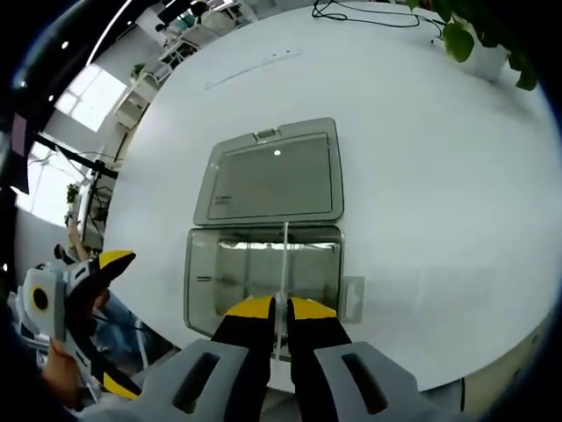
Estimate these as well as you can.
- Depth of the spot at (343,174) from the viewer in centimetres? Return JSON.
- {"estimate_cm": 18.7}
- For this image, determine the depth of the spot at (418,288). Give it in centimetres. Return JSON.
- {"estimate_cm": 12.9}
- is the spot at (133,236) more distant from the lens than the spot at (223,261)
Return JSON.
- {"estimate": true}
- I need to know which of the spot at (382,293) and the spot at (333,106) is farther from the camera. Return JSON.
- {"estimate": "spot at (333,106)"}
